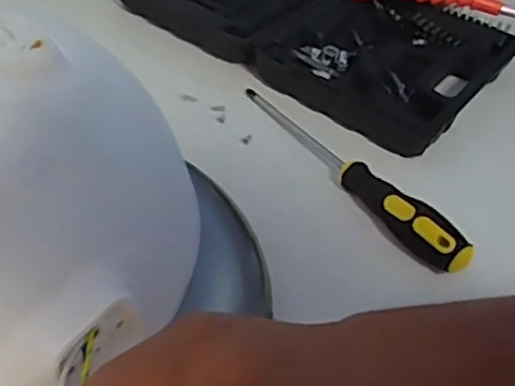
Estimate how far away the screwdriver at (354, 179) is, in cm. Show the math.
Opposite edges: (250, 88), (440, 272)
Actual span across the view: about 19.0 cm
Span in pixels = sqrt((440 - 250)^2 + (272 - 88)^2) = 264 px
Focal length: about 670 px
Depth = focal length * actual span / span in pixels = 670 * 19.0 / 264 = 48.2 cm
